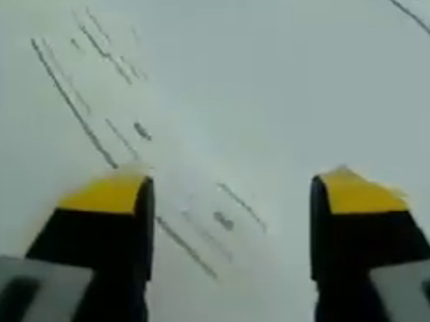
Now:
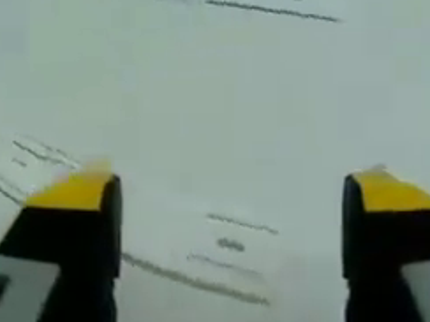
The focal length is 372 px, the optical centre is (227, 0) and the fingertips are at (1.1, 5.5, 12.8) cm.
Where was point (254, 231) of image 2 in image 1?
[243, 210]
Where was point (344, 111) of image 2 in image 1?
[393, 138]
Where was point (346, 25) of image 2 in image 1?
out of view
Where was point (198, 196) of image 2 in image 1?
[224, 159]
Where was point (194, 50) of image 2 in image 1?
[296, 0]
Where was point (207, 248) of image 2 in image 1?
[207, 218]
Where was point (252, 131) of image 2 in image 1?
[306, 116]
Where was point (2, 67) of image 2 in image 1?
out of view
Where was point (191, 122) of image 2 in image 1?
[258, 79]
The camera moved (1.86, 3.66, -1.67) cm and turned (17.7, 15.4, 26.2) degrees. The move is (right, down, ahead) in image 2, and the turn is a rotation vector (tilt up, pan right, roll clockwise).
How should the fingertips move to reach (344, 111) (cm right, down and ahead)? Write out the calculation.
Match in image 1: (393, 138)
Lens distortion: significant, but it mostly cancels in the depth
With the camera's turn undone = (393, 138) rotated by (-17.7, -15.4, -26.2) degrees = (370, 188)
Shift in y = 188 − 111 = 77 px
Pixels from centre = 188 − 0 = 188 px
Depth = (focal length × move down − pixels from centre × move ahead) ÷ shift = (372 × 3.66 − 188 × (-1.67)) ÷ 77 = (1361.52 − (-313.96)) ÷ 77 = 1675.48 ÷ 77 = 21.8 cm
Right of the camera ≈ 7.3 cm
Down from the camera ≈ 6.9 cm
Offset = (right, down, depth) − fingertips = (7.3, 6.9, 21.8) − (1.1, 5.5, 12.8) = (6.2, 1.4, 9.0) cm
Between the fingers? no
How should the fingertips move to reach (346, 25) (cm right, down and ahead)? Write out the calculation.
Match in image 1: out of view, so can't triangulate
Estimated depth ≈ 29.9 cm
Right of the camera ≈ 9.9 cm
Down from the camera ≈ 2.1 cm
Offset = (right, down, depth) − fingertips = (9.9, 2.1, 29.9) − (1.1, 5.5, 12.8) = (8.8, -3.4, 17.1) cm
Between the fingers? no
